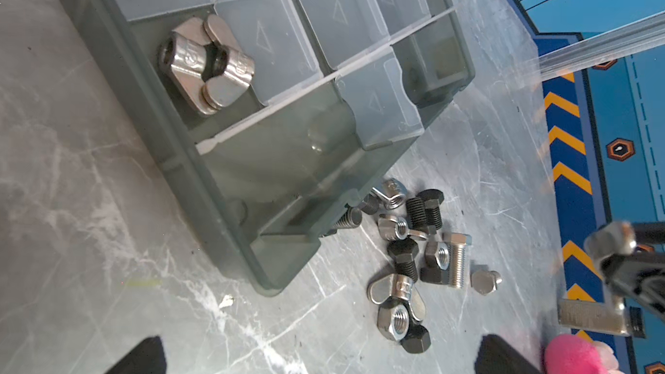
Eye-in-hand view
To centre the black bolt @ (433,197) in the photo, should the camera be panned left or right? -> right
If this picture were rotated 90 degrees counterclockwise, which of the plain silver nut @ (394,313) or the black bolt @ (433,197) would be further left? -> the black bolt
If the gripper ignored the item closer to the image's bottom edge, which of the black bolt @ (433,197) or the plain silver nut @ (394,313) would it pick? -> the black bolt
